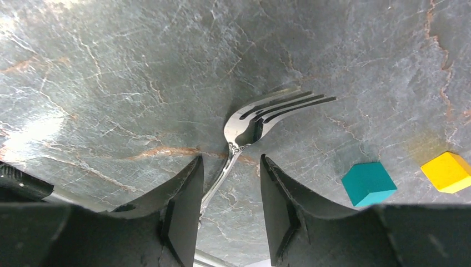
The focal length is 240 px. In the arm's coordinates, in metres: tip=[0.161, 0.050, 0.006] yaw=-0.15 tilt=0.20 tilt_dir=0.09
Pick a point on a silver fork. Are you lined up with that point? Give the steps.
Silver fork: at (252, 120)
Spot straight below the gripper: (230, 156)
Gap right in the picture: about 0.013 m
Gap up in the picture: about 0.030 m
Picture right, in the arm's axes = (cos(yaw), sin(yaw)) = (cos(-0.15), sin(-0.15)) = (0.989, -0.149)
Picture up, in the arm's axes = (-sin(yaw), cos(yaw)) = (0.149, 0.989)
Move = gap right * picture right + gap up * picture up = 0.013 * (0.989, -0.149) + 0.030 * (0.149, 0.989) = (0.017, 0.028) m
Goal = tip + move = (0.161, 0.050) + (0.017, 0.028) = (0.178, 0.078) m
Length of the move = sqrt(0.017^2 + 0.028^2) = 0.033 m
Lined up (within 0.02 m)? 0.033 >= 0.02, so no
